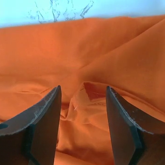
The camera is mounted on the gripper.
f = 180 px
1. Sideways distance, fingertips to the cloth located at x=88, y=99?
0.2in to the right
